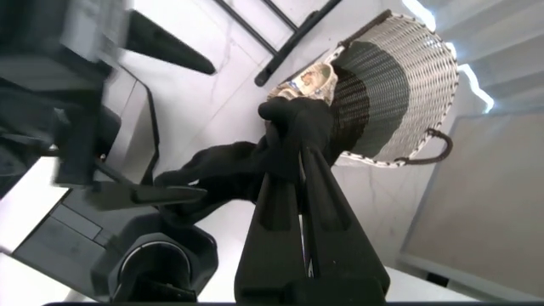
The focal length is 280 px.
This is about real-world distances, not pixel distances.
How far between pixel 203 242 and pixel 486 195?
117.1 centimetres

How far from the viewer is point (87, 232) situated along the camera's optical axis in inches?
14.48

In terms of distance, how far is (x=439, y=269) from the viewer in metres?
1.04

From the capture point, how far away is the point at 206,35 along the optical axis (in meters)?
0.95

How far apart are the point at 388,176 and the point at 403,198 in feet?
0.43

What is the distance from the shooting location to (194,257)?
1.304 ft

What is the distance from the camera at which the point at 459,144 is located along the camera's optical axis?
1.32 meters

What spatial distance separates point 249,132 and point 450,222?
2.959ft

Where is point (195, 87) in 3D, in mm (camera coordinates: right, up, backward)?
(-248, 223, -925)

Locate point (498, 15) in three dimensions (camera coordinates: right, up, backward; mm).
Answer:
(986, 591, -1160)

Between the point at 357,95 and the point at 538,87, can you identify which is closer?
the point at 357,95

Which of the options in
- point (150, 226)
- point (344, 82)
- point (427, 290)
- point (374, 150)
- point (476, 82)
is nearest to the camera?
point (150, 226)

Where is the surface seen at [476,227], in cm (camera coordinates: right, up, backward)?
(79.2, -28.4, -103.4)

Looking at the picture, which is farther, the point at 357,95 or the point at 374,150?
the point at 357,95

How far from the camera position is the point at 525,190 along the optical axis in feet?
3.26

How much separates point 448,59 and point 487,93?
38.97 inches

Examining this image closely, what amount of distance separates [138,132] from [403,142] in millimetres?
663

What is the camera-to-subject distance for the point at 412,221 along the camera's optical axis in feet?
4.06

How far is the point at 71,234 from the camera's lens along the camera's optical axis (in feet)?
1.19

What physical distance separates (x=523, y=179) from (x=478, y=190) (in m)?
0.14

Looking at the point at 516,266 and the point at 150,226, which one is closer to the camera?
the point at 150,226

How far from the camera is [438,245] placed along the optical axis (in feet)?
3.58

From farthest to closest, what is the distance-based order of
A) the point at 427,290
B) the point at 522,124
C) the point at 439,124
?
1. the point at 522,124
2. the point at 439,124
3. the point at 427,290
